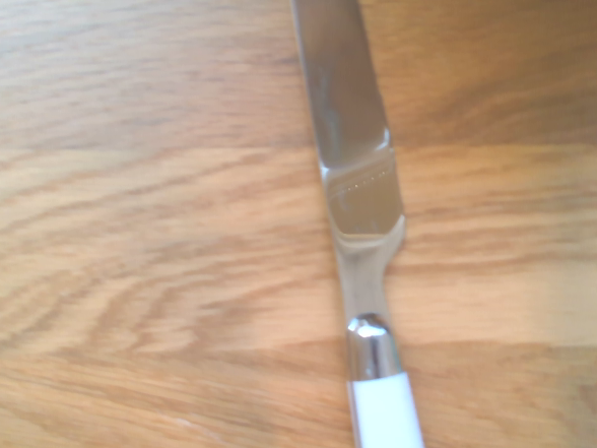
[request] Compute the depth of the knife located at <357, 183> in camera coordinates.
[reply] 0.151 meters, roughly.
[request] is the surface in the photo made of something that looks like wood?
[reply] yes, it has wood grain
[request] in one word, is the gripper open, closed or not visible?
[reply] unseen
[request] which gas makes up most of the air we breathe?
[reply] nitrogen
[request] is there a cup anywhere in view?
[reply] no, there's no cup in the photo.
